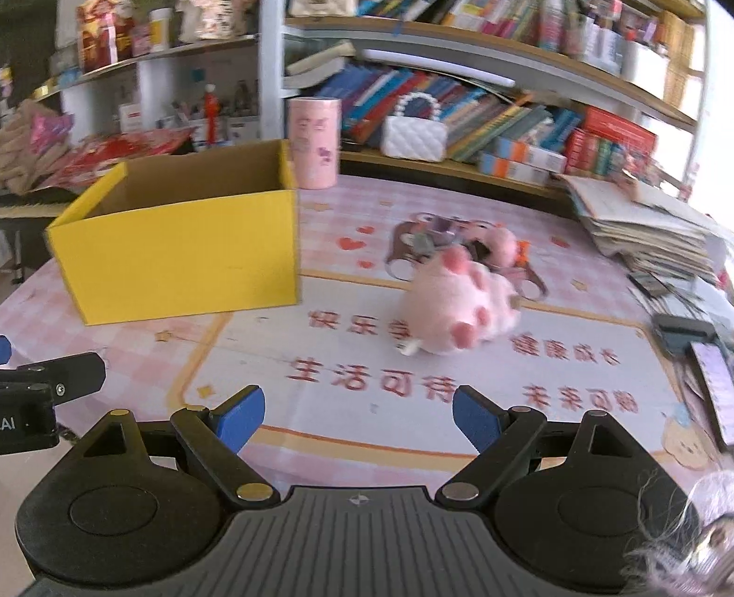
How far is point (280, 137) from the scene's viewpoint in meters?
0.666

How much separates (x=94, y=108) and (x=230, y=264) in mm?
1163

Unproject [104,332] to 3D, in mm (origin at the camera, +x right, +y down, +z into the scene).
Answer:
(-264, 33, 279)

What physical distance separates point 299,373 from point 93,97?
4.184 feet

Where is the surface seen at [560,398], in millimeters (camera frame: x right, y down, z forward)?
(173, 87, 267)

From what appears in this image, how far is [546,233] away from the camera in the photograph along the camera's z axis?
0.551 meters

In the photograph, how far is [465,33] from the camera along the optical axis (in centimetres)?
48.9

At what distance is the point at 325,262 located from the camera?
40.5 cm

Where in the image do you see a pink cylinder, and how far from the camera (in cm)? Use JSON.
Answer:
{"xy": [314, 142], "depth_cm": 54.4}

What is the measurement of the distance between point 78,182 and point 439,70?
76.8 centimetres

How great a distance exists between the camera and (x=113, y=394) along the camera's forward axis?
22.6cm

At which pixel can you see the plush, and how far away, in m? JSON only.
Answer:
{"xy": [456, 307], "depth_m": 0.261}

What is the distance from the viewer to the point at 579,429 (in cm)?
7.4

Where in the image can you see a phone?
[717,394]

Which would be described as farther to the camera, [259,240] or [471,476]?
[259,240]

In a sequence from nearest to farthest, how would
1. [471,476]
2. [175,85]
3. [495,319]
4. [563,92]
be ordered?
[471,476]
[495,319]
[563,92]
[175,85]

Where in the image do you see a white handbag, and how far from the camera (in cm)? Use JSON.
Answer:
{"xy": [413, 132], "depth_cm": 62.9}

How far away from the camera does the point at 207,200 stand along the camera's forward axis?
248mm

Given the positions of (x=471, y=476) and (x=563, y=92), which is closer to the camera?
(x=471, y=476)

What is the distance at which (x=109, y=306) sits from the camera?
276mm

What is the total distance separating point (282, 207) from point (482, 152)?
0.551 m
